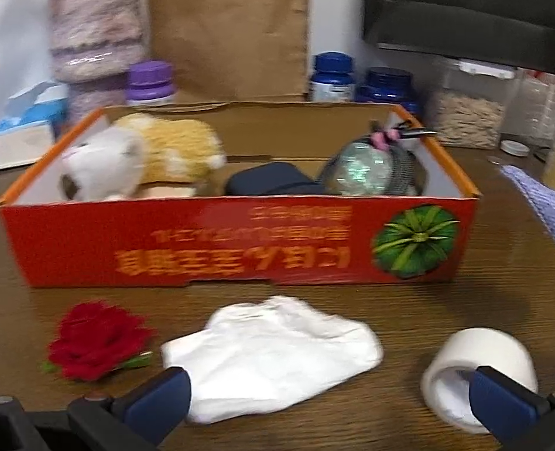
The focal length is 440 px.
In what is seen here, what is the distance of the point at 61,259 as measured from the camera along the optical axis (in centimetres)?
27.5

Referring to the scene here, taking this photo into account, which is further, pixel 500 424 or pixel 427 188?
pixel 427 188

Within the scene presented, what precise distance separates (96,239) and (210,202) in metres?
0.082

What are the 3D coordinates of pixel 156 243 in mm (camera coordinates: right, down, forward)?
(-77, 11, 270)

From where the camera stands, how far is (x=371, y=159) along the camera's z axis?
1.194 ft

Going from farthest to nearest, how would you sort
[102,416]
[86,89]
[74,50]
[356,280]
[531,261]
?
[86,89], [74,50], [531,261], [356,280], [102,416]

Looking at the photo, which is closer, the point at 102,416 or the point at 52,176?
the point at 102,416

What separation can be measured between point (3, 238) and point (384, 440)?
0.365 metres

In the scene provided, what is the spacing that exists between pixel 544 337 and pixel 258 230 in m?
0.201

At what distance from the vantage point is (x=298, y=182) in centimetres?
35.5

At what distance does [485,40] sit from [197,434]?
0.511m

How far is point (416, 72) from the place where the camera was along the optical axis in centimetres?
56.3

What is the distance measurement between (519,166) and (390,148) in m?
0.254

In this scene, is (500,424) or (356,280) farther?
(356,280)

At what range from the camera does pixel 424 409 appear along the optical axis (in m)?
0.204

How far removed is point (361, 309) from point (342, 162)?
0.513ft

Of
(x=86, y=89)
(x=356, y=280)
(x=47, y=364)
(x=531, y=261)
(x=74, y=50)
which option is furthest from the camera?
(x=86, y=89)

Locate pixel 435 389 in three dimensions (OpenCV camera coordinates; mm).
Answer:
(76, 79, 192)

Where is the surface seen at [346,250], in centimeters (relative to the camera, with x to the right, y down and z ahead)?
(4.4, 1.6, 27.6)

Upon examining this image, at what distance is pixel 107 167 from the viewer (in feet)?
0.950

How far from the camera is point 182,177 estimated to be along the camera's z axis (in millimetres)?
355

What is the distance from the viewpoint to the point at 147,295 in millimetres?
285

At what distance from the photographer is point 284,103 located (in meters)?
0.447
